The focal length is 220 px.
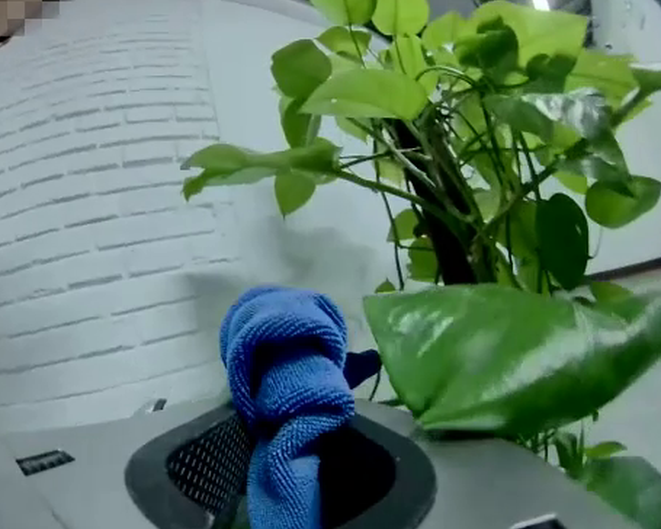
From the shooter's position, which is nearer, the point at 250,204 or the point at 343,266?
the point at 250,204

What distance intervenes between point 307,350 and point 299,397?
1.9 cm

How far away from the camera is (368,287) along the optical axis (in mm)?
658

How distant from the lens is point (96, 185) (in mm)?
304

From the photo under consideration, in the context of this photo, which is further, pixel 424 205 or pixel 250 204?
pixel 250 204

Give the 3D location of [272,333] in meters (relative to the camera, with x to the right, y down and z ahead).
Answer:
(-0.020, 0.025, 0.074)

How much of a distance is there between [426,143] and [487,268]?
0.195m

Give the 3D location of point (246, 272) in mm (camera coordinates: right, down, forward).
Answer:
(-187, 17, 465)

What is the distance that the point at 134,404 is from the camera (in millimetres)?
269

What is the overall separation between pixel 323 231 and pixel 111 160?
22.42 inches

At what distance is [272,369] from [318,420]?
25 millimetres

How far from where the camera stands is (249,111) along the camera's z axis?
1.870 ft

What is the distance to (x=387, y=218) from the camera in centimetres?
77.8

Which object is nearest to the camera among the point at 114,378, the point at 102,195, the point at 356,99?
the point at 356,99

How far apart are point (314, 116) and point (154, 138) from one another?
0.410 m

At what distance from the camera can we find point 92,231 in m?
0.288

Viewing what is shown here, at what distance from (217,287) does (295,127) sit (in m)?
0.343

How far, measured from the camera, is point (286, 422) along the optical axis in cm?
6.3

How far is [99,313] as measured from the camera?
0.272 meters

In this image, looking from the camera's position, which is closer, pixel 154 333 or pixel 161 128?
pixel 154 333

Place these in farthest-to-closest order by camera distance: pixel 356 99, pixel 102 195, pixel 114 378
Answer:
pixel 102 195, pixel 114 378, pixel 356 99

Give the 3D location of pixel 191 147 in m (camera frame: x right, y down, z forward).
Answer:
(-0.335, -0.304, 0.449)

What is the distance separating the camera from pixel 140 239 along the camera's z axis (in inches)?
13.65
